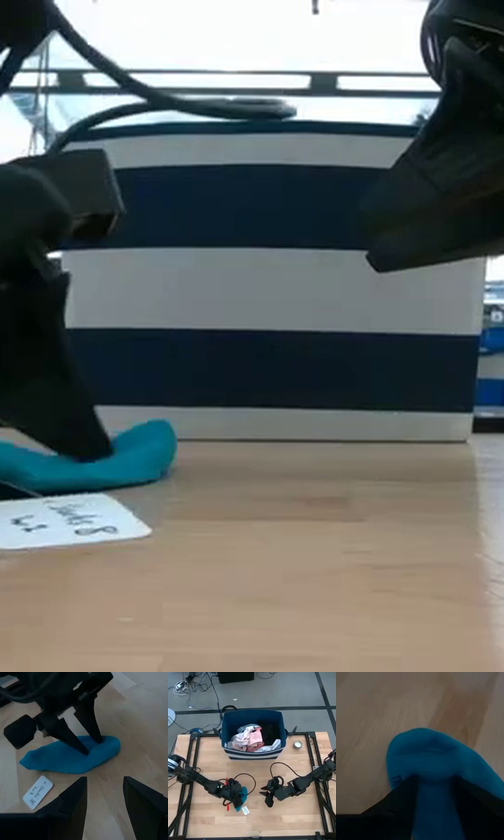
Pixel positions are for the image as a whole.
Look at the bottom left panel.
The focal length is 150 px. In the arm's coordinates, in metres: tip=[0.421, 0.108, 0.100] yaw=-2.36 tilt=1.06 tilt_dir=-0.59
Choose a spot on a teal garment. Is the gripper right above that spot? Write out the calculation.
Teal garment: pixel (71, 758)
Spot straight below the gripper: (127, 822)
Offset right in the picture ≈ -0.078 m
Offset up in the picture ≈ 0.107 m
Picture right, in the arm's axes = (cos(yaw), sin(yaw)) = (cos(-2.36), sin(-2.36)) = (-0.710, -0.704)
Picture up, in the arm's axes = (-sin(yaw), cos(yaw)) = (0.704, -0.710)
Move = offset right * picture right + offset up * picture up = -0.078 * (-0.710, -0.704) + 0.107 * (0.704, -0.710) = (0.131, -0.021) m
New position = tip + move = (0.421, 0.108) + (0.131, -0.021) = (0.552, 0.087) m
Distance to move = sqrt(0.131^2 + (-0.021)^2) = 0.133 m
Lined up (within 0.02 m)? 0.133 >= 0.02, so no
